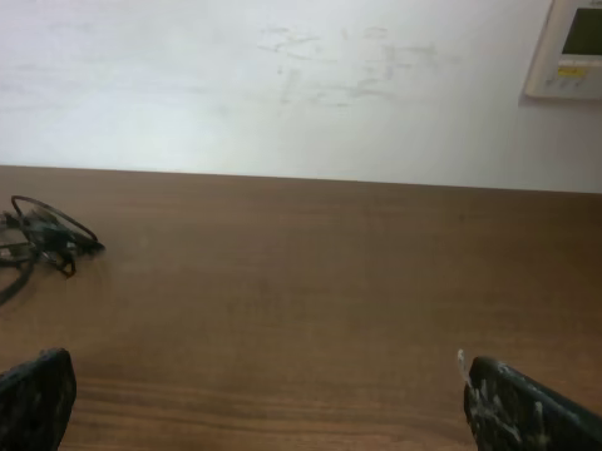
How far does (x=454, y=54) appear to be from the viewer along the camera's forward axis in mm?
552

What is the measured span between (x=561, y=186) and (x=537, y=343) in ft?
1.290

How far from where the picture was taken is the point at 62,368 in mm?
83

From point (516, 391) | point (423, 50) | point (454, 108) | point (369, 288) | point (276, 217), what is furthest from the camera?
point (454, 108)

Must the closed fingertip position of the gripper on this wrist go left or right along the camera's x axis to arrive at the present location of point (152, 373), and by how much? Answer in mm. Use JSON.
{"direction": "left", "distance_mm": 102}

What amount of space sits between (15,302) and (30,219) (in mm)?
146

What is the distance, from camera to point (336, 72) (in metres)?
0.557

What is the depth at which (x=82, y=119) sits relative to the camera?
575 millimetres

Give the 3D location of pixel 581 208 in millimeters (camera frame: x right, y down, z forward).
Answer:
(401, -24, 606)

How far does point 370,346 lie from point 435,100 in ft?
1.282

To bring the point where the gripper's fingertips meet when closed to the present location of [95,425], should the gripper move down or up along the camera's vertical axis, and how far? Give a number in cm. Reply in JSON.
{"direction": "down", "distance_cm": 9.4}

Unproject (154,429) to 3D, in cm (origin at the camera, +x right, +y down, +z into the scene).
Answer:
(-9.4, 13.1, 25.4)

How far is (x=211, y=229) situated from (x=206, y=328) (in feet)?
0.543

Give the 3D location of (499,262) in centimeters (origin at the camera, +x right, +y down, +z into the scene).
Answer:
(21.8, 4.1, 46.1)

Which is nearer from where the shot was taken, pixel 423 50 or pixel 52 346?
pixel 52 346

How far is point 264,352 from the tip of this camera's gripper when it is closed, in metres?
0.234

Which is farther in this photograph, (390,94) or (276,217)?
(390,94)

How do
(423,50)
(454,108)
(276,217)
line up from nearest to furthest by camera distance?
1. (276,217)
2. (423,50)
3. (454,108)

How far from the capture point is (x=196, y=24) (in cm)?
52.1

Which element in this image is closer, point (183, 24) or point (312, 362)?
point (312, 362)

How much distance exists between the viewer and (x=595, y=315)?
1.296ft

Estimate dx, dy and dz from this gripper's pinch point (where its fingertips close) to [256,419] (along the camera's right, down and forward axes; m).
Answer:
(-0.023, 0.094, 0.173)

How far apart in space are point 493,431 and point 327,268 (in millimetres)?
337

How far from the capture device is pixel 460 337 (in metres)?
0.352

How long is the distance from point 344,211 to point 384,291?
0.168 meters

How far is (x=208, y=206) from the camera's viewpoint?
1.734ft

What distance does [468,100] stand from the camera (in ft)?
1.910
